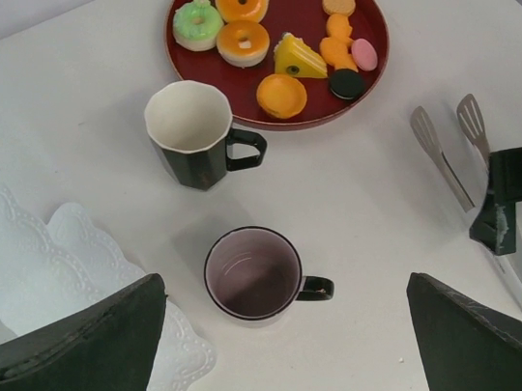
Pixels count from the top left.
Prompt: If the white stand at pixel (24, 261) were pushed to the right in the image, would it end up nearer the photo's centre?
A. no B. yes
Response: B.

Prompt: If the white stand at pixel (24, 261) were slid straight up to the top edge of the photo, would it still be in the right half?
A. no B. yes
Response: A.

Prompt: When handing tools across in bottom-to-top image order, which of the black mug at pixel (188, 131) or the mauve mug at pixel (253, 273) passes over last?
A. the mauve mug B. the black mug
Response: B.

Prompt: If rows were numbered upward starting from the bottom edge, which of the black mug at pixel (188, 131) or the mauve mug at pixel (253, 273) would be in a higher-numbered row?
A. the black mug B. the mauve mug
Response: A.

